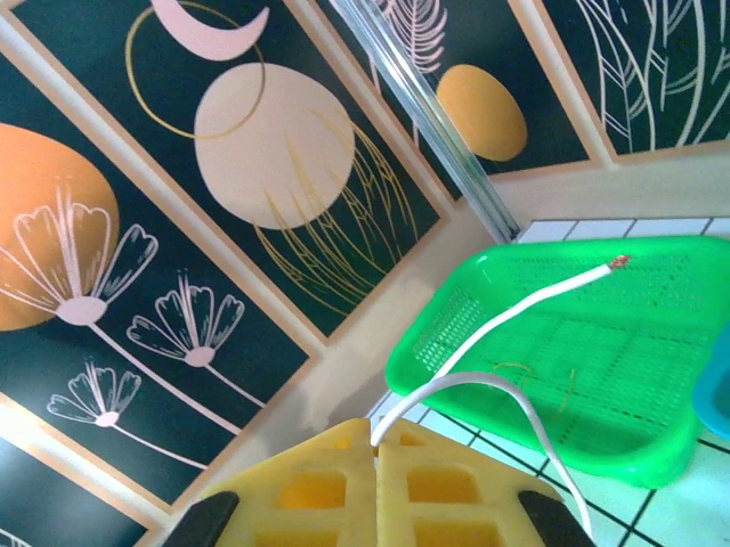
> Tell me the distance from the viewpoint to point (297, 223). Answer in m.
Somewhere near 0.728m.
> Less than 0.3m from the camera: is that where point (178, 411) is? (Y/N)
N
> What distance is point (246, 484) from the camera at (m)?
0.067m.
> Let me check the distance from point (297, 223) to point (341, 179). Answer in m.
Best guess: 0.108m.
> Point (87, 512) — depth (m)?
It's 0.633m away.
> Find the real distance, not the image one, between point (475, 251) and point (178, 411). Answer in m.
Just about 0.596m.
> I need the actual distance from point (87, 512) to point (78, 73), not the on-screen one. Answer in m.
approx 0.601m
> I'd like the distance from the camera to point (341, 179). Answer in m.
0.753m from the camera.
